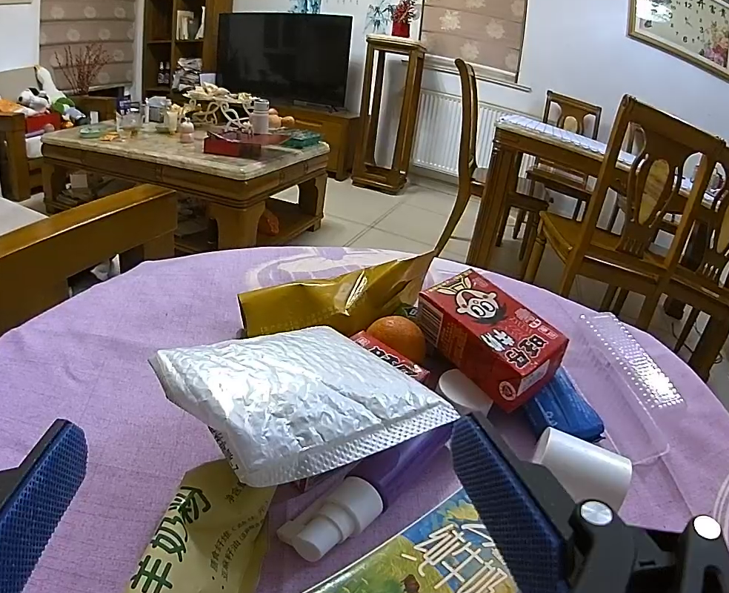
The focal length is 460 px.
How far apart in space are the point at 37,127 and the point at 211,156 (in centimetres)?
175.6

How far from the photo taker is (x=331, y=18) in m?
3.197

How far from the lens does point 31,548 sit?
2.54 inches

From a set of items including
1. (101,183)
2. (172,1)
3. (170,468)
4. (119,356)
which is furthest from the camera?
(172,1)

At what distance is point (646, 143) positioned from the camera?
127.8 centimetres

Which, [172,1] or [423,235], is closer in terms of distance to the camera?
[423,235]

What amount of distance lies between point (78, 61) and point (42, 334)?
425.4cm

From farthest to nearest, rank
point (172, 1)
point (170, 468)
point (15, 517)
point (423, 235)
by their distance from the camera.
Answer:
point (172, 1), point (423, 235), point (170, 468), point (15, 517)

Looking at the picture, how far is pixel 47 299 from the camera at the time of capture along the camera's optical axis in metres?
0.787

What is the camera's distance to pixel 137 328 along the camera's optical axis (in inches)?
12.36

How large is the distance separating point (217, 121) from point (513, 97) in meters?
2.446

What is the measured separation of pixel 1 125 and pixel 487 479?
347.7 centimetres

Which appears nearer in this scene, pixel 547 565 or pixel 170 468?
pixel 547 565

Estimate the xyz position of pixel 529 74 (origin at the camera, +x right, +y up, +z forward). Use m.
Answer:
(1.417, 1.756, 3.256)

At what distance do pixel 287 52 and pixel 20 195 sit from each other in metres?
2.407

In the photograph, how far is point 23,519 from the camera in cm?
6.4

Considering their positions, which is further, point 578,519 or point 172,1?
point 172,1

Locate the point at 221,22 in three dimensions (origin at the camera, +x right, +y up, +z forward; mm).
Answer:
(-1192, 2531, 3519)

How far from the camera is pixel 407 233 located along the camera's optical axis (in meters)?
2.761

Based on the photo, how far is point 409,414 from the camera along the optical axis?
7.49 inches

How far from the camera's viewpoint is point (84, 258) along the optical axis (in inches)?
33.66

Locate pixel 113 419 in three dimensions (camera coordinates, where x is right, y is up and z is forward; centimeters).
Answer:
(-14.6, -7.5, 23.6)

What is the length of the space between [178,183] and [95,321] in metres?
1.729
